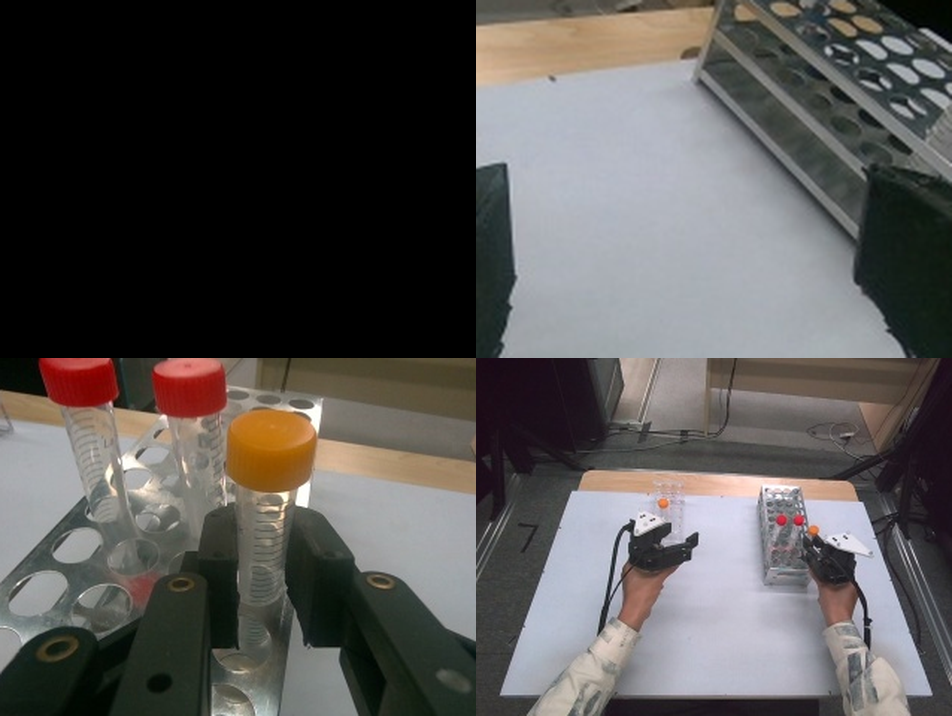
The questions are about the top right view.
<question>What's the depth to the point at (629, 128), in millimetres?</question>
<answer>around 330 mm</answer>
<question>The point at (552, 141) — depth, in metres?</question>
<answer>around 0.301 m</answer>
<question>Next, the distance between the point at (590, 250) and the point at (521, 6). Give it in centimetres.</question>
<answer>around 170.4 cm</answer>
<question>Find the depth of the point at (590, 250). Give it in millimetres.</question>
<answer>around 255 mm</answer>
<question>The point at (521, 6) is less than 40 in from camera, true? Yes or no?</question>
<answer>no</answer>
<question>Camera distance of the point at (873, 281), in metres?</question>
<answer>around 0.104 m</answer>
